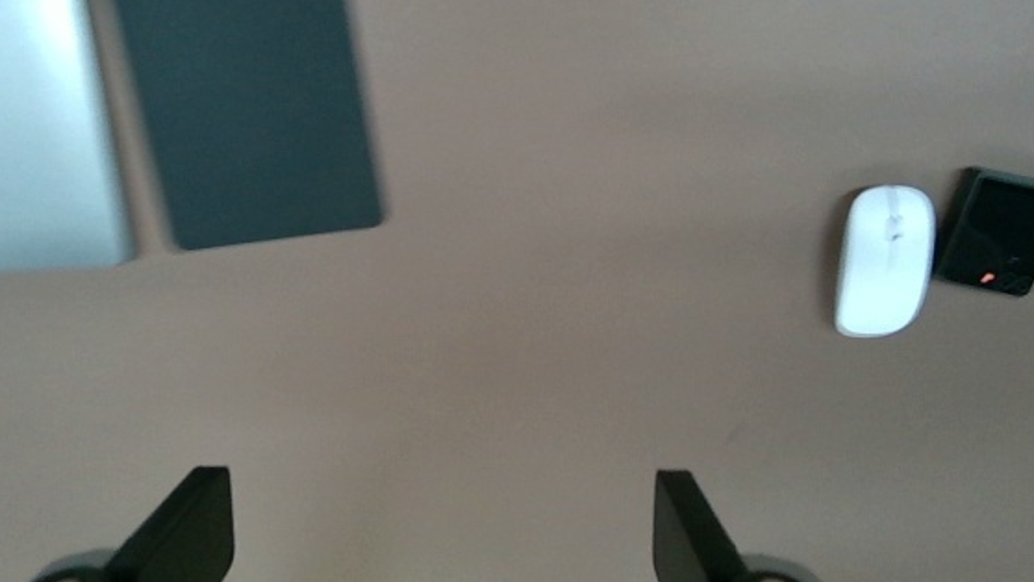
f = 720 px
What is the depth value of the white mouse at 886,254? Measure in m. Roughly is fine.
0.50 metres.
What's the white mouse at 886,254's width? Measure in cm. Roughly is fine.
6 centimetres.
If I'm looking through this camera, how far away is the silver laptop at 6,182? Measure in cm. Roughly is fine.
50 centimetres.
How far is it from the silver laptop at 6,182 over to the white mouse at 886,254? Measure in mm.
622 millimetres.
